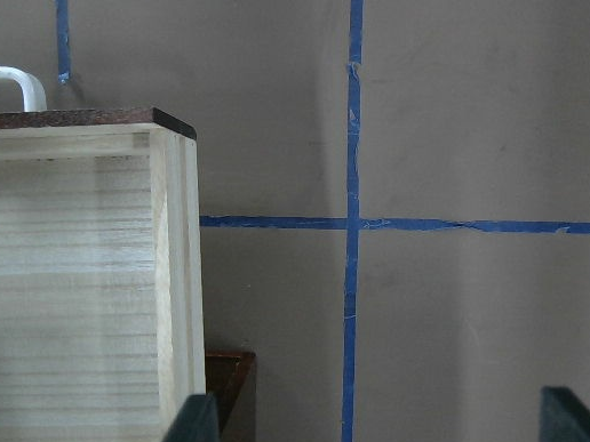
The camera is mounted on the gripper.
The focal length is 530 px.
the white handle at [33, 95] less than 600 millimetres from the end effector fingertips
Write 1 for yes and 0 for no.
1
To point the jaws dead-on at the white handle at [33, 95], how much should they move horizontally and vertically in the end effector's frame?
left: 196 millimetres and up: 113 millimetres
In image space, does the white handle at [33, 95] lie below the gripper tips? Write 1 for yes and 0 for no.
0
